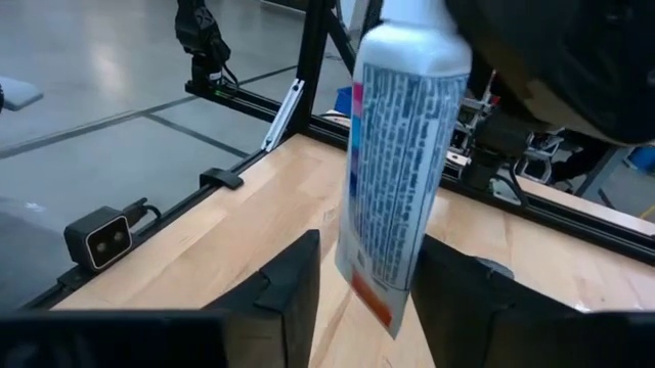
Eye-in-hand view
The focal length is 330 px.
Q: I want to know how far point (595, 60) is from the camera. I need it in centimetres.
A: 8.6 centimetres
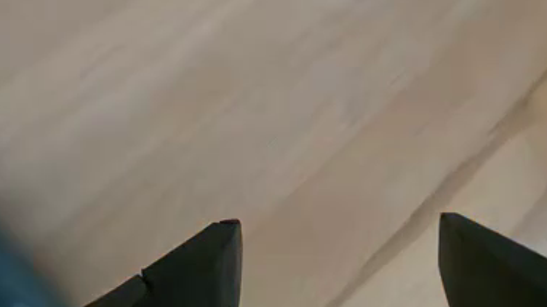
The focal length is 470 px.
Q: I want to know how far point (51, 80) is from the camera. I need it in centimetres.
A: 15.8 centimetres
